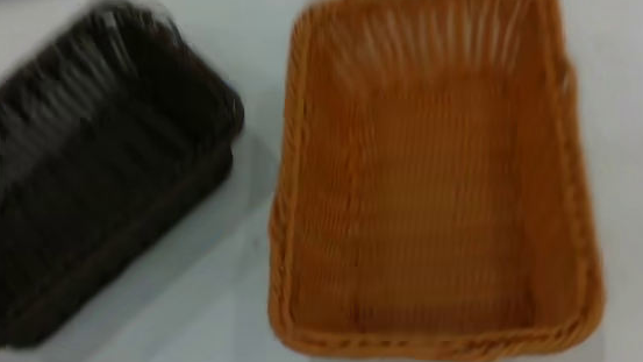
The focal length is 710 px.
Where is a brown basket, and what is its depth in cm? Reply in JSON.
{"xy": [437, 167], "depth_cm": 53.8}
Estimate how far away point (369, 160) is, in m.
0.557
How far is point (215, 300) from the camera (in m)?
0.549
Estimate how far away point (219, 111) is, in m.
0.528
